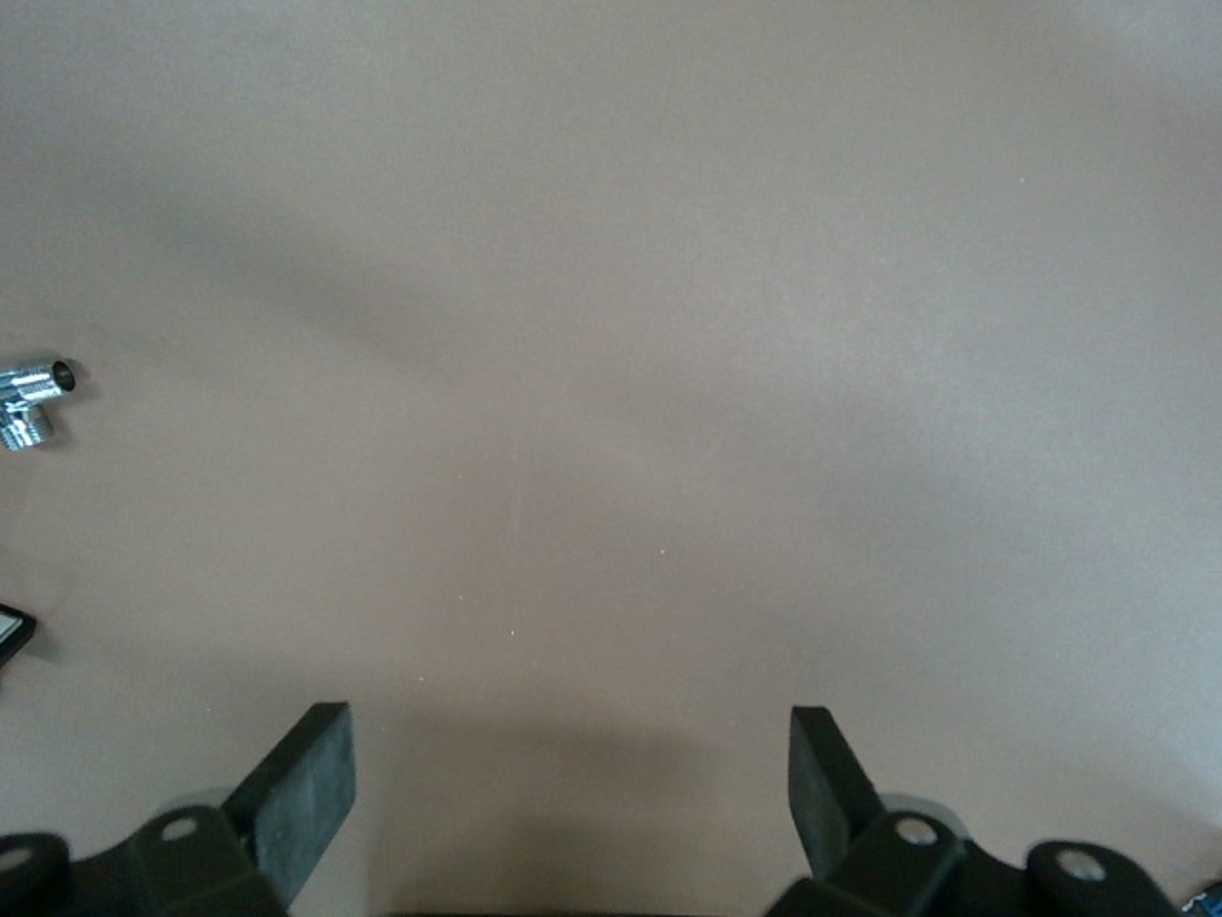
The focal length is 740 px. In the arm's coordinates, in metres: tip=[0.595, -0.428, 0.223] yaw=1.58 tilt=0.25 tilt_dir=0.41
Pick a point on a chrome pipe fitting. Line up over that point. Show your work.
Chrome pipe fitting: pixel (35, 383)
Where the gripper would land: (550, 448)
Gap right in the picture ~ -0.230 m
Gap up in the picture ~ 0.048 m
Picture right, in the arm's axes = (cos(yaw), sin(yaw)) = (cos(1.58), sin(1.58)) = (-0.009, 1.000)
Picture up, in the arm's axes = (-sin(yaw), cos(yaw)) = (-1.000, -0.009)
Move = gap right * picture right + gap up * picture up = -0.230 * (-0.009, 1.000) + 0.048 * (-1.000, -0.009) = (-0.046, -0.230) m
New position = tip + move = (0.595, -0.428) + (-0.046, -0.230) = (0.549, -0.658) m
Length of the move = sqrt((-0.046)**2 + (-0.230)**2) = 0.235 m
Already lined up (within 0.02 m)? 0.235 >= 0.02, so no
